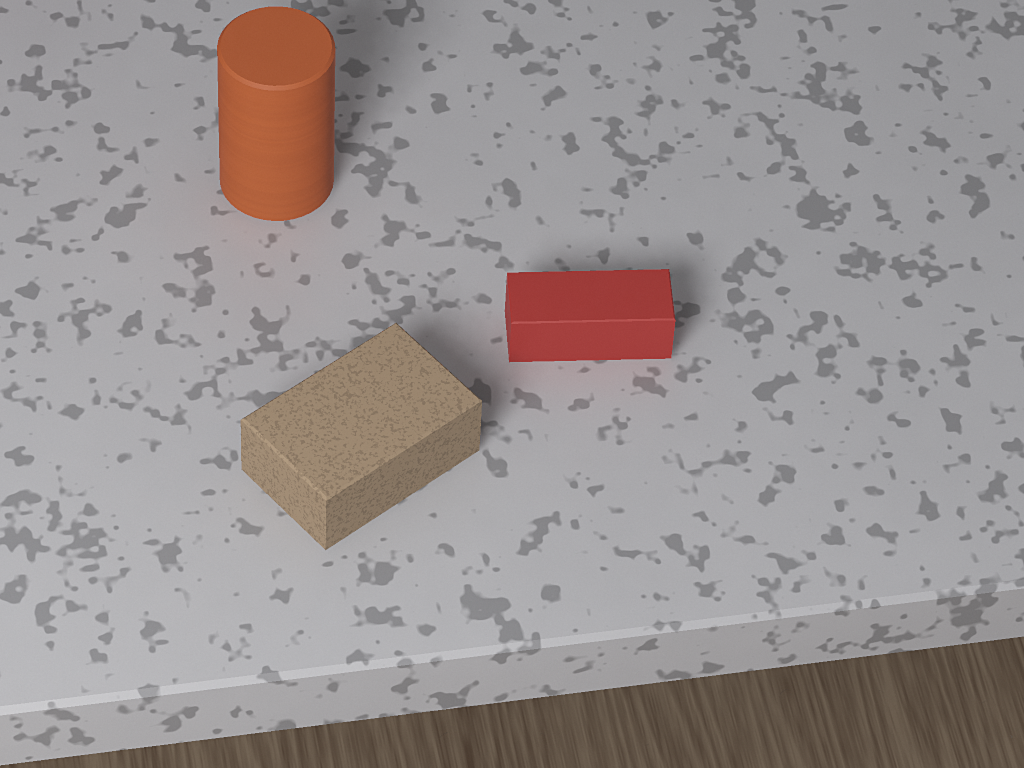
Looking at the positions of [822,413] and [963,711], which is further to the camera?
[963,711]

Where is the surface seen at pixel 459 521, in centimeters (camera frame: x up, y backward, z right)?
(-4.3, -131.6, -1.7)

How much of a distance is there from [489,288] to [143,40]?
0.163 metres

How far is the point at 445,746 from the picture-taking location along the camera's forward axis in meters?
2.096

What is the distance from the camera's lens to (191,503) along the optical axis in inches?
51.81

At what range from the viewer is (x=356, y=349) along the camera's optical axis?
4.347ft

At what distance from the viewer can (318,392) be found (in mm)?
1313

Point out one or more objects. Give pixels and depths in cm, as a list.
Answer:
- box (360, 435): 130.2 cm

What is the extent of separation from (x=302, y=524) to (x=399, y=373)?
0.057m

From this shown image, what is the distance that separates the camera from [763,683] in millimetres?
2129

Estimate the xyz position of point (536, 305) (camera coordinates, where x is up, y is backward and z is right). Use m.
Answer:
(0.025, -1.348, 0.008)

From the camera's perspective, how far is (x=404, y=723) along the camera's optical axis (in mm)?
2104

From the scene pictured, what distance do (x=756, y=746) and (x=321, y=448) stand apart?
841mm

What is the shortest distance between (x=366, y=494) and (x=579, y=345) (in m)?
0.098

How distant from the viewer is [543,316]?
1.345 meters

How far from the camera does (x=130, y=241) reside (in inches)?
54.57

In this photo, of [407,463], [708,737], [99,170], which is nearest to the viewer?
[407,463]

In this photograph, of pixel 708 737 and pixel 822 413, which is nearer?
pixel 822 413
